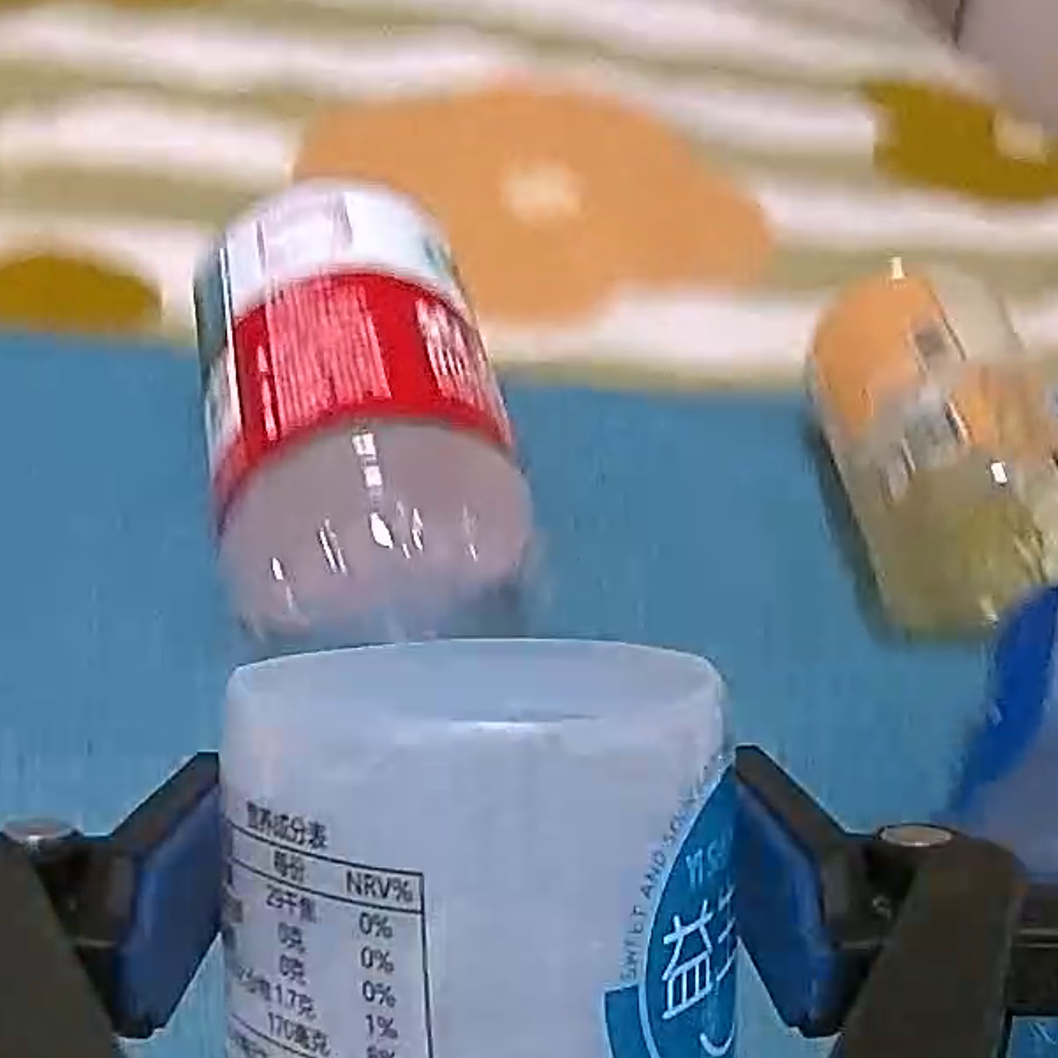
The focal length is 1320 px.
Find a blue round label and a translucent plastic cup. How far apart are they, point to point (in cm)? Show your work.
Blue round label: at (668, 1030), depth ≈ 11.5 cm
Translucent plastic cup: at (483, 942), depth ≈ 11.0 cm
Gap across the image ≈ 2.1 cm
Depth gap = 11.5 − 11.0 = 0.5 cm
Distance = √(gap across the image² + depth gap²) = √(2.1² + 0.5²) = 2.2 cm
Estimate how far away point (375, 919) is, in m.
0.112
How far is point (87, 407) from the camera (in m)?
0.327
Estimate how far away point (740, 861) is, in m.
0.126
